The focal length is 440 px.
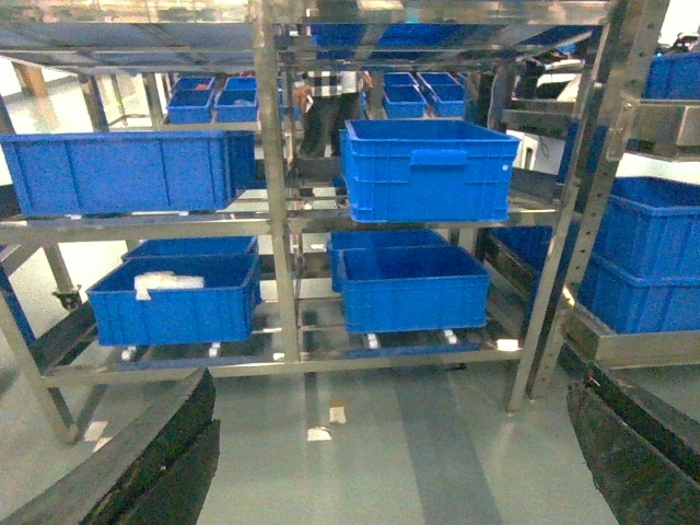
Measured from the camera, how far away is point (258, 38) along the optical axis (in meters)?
0.798

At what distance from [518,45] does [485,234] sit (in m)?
0.877

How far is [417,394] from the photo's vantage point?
144.6 cm

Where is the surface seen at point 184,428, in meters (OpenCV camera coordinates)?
(-0.034, 0.030, 0.085)

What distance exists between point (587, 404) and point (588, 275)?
1.300 metres

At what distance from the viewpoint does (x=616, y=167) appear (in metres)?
1.001

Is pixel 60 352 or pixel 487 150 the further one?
pixel 60 352

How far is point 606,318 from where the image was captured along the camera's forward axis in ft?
3.904

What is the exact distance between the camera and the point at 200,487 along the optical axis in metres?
0.097

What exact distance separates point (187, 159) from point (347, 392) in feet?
2.879

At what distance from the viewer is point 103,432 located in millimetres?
1311

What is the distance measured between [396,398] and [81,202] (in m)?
1.031

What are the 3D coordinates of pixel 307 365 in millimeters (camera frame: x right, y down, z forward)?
(-139, 245, 1185)

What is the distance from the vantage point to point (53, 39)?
0.937 meters

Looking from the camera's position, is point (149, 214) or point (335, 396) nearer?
point (149, 214)

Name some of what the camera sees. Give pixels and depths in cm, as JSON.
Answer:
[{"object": "shelf", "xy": [275, 219], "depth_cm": 96.0}]

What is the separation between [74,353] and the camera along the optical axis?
50.45 inches
